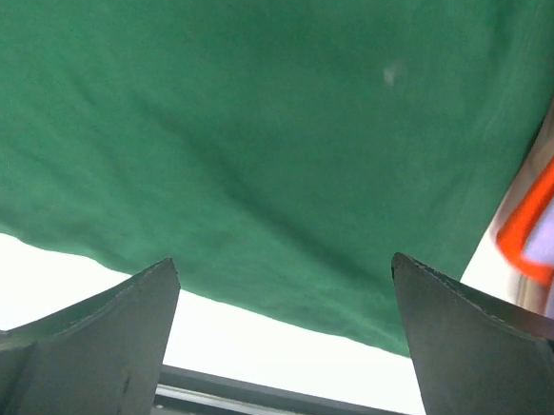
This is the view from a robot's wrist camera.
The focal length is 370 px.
Which object, point x=331, y=137 or point x=283, y=346, has more distance to the camera?
[1] point x=331, y=137 [2] point x=283, y=346
2
Check the photo: how much farther is point x=275, y=9 than point x=119, y=330?
[1] 3.8cm [2] 0.8cm [3] 8.1cm [4] 1.8cm
3
What's the camera's distance to point x=32, y=281?
[1] 24.3cm [2] 13.0cm
1
Are the camera and point x=525, y=272 separated by more than 30cm?
[1] Yes [2] No
2
So how far away from us is point x=491, y=223 in this picture?
[1] 8.0cm [2] 19.8cm [3] 31.3cm [4] 12.6cm
2
